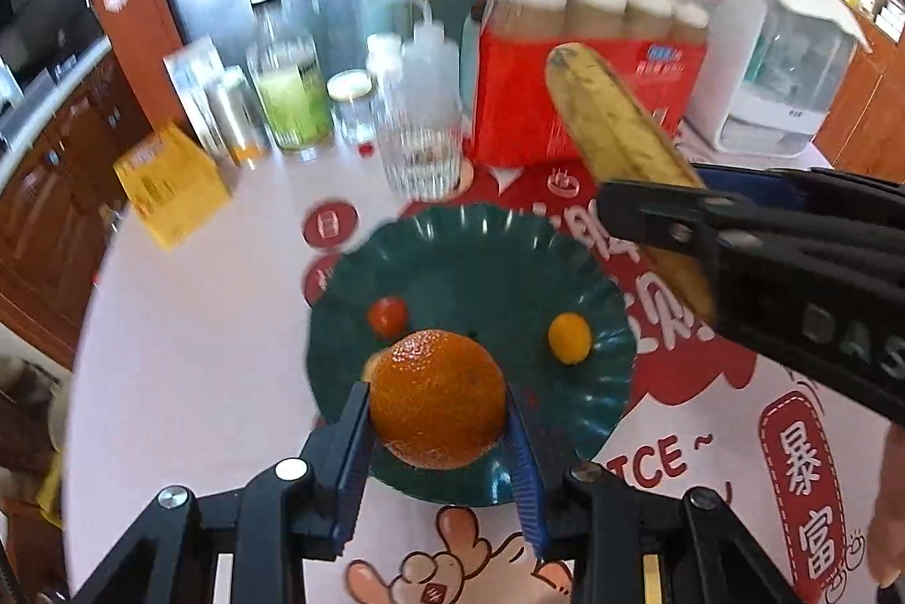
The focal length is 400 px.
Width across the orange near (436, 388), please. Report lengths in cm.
Close to 3.6 cm.
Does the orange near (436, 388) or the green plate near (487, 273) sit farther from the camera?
The more distant is the green plate.
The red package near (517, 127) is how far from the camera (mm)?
Around 352 mm.
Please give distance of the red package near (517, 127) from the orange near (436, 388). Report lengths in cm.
Roughly 32.0 cm in a straight line.
